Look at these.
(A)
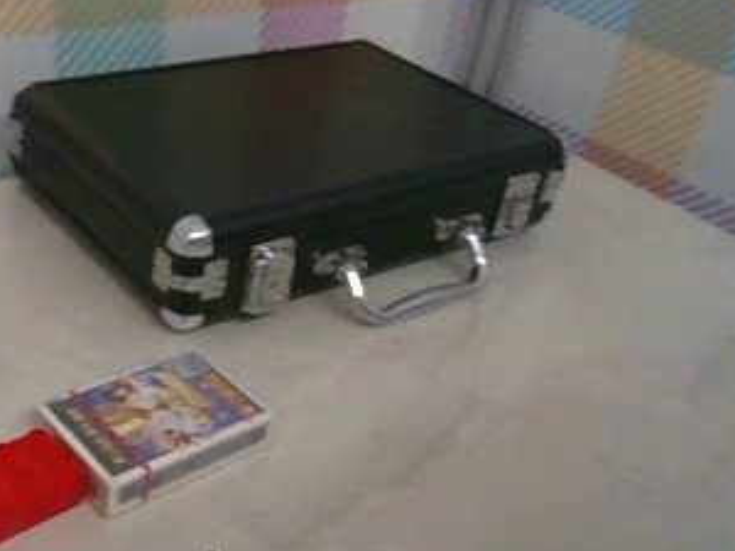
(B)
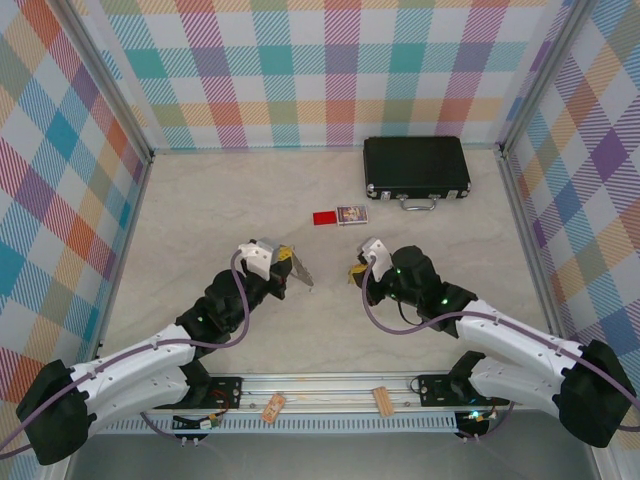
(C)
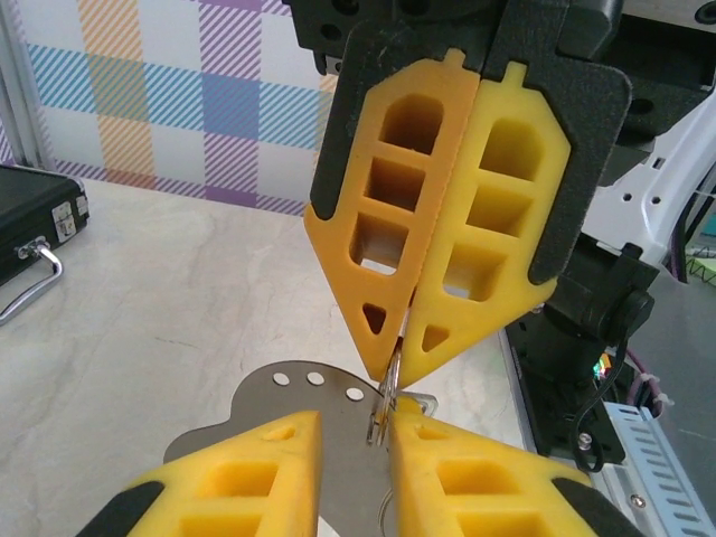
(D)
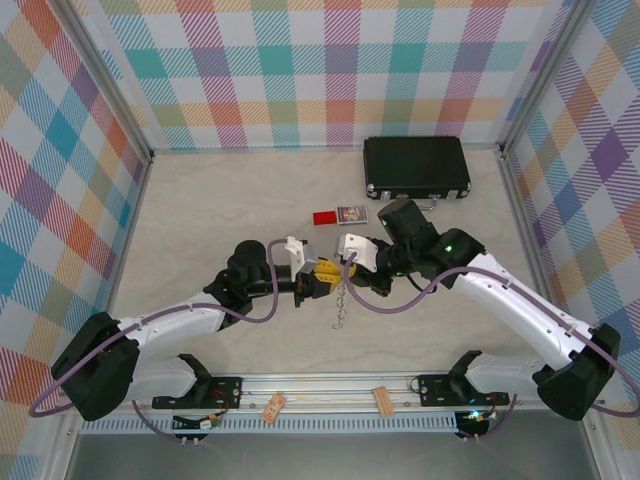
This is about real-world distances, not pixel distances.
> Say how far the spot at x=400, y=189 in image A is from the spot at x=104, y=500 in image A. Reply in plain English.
About 9.9 in, straight-line.
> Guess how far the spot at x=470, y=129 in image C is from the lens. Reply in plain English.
Around 3.1 in.
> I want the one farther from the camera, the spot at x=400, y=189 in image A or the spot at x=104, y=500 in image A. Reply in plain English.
the spot at x=400, y=189 in image A
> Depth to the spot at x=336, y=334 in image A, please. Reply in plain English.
I'd estimate 20.5 in.
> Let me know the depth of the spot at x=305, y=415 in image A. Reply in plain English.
About 18.0 in.
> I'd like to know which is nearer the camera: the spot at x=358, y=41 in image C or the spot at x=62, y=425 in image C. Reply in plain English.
Going with the spot at x=358, y=41 in image C.
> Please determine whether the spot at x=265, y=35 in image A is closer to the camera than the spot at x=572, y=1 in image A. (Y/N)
Y
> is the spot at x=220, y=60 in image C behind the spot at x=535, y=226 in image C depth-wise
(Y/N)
Y
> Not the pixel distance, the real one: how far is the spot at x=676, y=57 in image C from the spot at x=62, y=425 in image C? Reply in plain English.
Somewhere around 15.3 in.
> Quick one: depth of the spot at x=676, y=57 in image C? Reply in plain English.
3.8 in, roughly.
